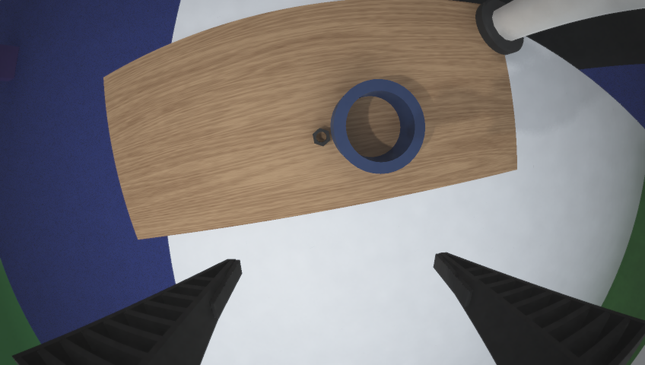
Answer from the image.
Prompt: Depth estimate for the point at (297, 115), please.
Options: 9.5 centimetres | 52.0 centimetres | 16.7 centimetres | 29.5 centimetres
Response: 29.5 centimetres

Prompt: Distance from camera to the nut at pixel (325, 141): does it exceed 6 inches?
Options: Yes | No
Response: Yes

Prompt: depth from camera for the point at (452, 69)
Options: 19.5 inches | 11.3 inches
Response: 11.3 inches

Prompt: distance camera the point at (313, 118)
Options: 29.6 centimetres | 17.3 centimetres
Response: 29.6 centimetres

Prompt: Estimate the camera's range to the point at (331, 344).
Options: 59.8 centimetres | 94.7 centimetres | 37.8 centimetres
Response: 37.8 centimetres

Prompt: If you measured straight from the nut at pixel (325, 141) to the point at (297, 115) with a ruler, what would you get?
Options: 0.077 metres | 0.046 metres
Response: 0.046 metres

